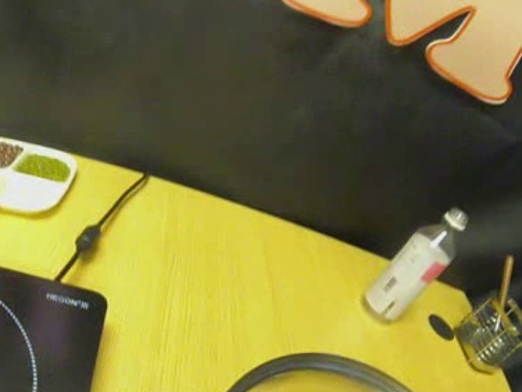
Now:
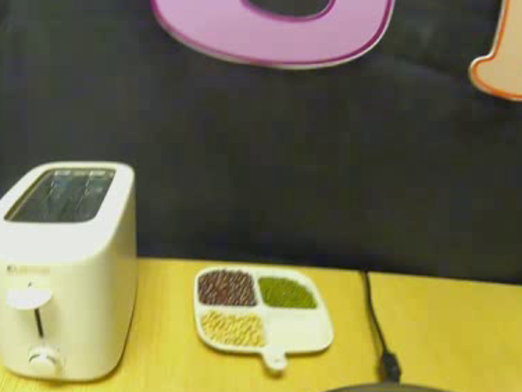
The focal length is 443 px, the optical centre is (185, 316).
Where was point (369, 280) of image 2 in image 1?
[147, 182]
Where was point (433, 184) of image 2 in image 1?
[234, 100]
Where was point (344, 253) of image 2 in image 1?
[136, 156]
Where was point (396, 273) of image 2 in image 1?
[184, 185]
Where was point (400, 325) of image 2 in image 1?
[143, 224]
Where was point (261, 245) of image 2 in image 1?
[59, 134]
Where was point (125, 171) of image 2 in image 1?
out of view
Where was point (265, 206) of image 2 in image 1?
[62, 100]
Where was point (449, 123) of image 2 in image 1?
[263, 43]
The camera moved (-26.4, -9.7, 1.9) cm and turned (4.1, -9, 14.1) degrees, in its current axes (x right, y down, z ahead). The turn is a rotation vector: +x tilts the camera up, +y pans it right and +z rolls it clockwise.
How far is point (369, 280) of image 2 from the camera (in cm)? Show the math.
Match in image 1: (147, 182)
Lens distortion: too large to triangulate
Estimated depth ~ 59.1 cm
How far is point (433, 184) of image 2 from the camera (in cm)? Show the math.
Match in image 1: (234, 100)
Lens distortion: too large to triangulate
Estimated depth ~ 50.7 cm
